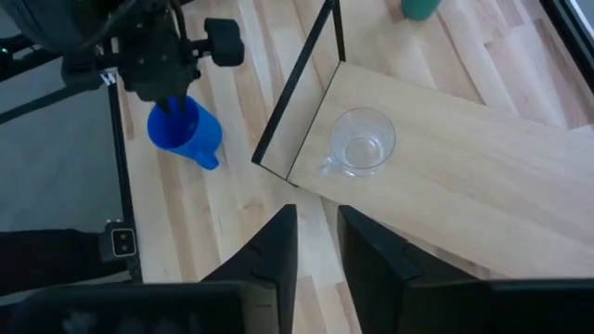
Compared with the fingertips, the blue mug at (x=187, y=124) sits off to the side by 7.5 inches left.
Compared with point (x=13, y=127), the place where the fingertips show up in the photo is lower.
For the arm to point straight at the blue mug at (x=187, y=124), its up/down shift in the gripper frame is 2.2 inches down.
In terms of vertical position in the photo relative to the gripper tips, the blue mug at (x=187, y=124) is further up.
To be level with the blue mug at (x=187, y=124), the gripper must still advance 15.3 inches.
